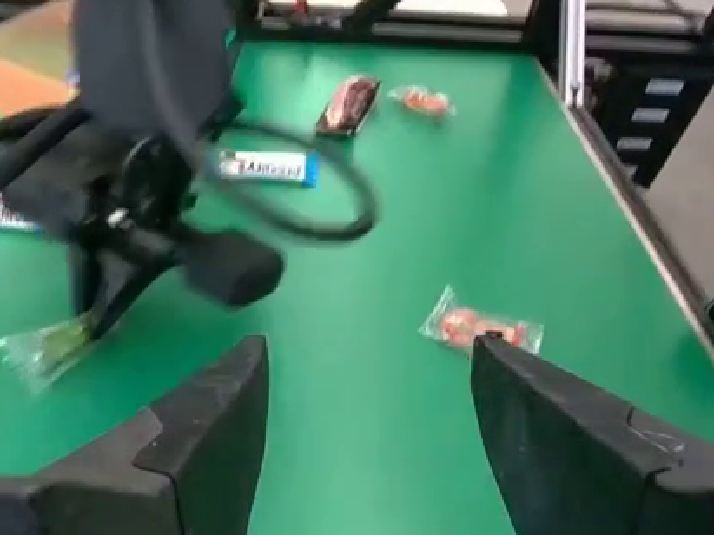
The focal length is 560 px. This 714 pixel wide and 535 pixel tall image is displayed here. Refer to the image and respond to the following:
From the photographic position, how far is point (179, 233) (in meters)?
0.306

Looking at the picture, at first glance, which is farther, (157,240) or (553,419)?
(157,240)

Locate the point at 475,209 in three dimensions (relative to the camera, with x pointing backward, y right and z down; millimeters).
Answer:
(-464, 95, -47)

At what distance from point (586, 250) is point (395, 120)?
215 millimetres

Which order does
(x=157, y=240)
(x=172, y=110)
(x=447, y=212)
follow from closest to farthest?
(x=172, y=110) → (x=157, y=240) → (x=447, y=212)

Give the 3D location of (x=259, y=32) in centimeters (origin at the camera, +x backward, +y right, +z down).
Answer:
(-62.6, -11.1, -26.7)

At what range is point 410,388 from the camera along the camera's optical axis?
1.117 feet

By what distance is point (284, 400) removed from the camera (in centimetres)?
32.5

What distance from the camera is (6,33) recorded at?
466 mm

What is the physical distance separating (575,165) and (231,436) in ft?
1.681

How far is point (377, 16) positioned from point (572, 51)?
215mm

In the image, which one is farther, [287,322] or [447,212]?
[447,212]

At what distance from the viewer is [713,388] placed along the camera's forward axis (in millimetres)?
370

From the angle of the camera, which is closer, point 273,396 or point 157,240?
point 157,240

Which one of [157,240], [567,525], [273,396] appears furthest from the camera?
[273,396]

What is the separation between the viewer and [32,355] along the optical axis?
0.321 metres

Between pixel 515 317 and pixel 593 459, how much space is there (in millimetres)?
330

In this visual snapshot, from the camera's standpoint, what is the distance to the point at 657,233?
18.56 inches

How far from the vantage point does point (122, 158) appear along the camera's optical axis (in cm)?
25.8

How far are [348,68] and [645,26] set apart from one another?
40.2cm

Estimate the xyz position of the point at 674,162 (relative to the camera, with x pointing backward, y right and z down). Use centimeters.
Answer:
(-203.4, 111.3, -37.0)

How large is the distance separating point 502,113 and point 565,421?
1.787ft

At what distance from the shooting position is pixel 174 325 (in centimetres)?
35.1
